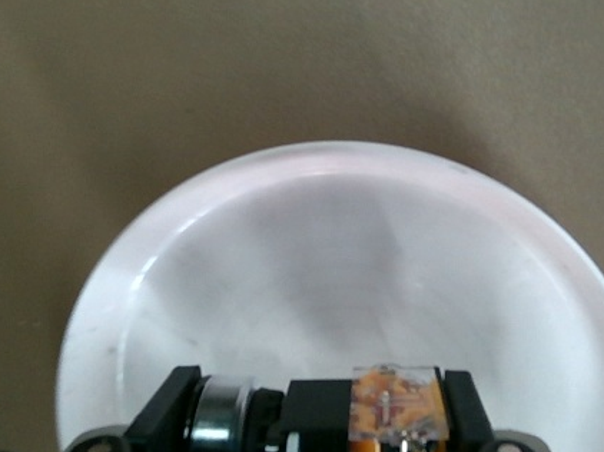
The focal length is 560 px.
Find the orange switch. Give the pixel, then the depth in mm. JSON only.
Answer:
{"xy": [381, 449], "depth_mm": 124}

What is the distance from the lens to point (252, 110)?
17.9 centimetres

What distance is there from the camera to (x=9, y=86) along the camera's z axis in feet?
0.63

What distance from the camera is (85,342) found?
18.9 centimetres

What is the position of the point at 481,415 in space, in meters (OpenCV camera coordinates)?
(0.042, 0.044, 0.127)

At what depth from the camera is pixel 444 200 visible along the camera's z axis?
166 millimetres

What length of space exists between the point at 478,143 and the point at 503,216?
0.97 inches

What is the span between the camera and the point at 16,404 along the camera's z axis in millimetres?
219

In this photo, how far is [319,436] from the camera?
128 millimetres

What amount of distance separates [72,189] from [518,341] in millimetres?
157

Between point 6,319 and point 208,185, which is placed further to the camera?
point 6,319

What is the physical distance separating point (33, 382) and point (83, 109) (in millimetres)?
102

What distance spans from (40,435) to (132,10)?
0.518 feet

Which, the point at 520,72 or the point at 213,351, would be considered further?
the point at 213,351

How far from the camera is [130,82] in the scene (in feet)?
0.60

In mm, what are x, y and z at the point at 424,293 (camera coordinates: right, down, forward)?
(40, 22, 178)

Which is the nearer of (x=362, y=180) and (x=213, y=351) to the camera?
(x=362, y=180)

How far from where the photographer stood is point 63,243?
0.20m
